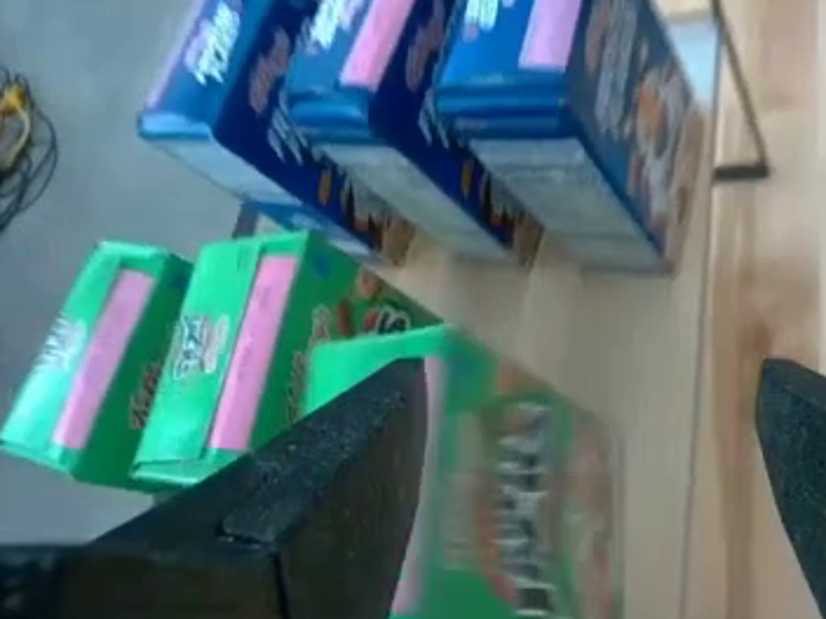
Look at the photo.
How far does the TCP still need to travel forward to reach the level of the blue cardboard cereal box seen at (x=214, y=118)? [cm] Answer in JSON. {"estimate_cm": 16.3}
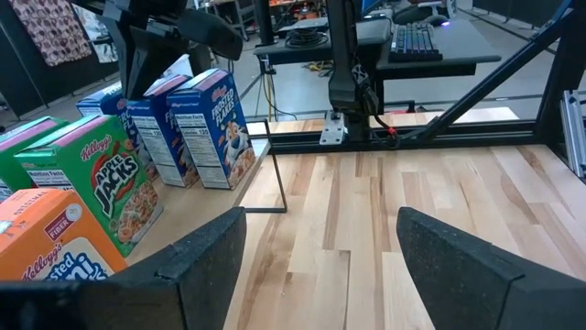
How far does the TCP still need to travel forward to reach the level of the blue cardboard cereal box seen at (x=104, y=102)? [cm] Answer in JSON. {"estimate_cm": 24.3}
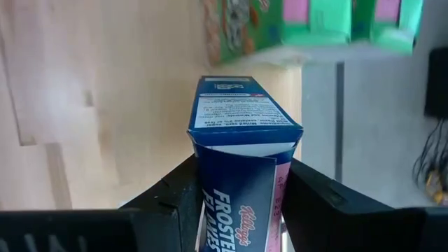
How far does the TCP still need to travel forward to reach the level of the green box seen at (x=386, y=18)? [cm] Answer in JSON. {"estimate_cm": 3.6}
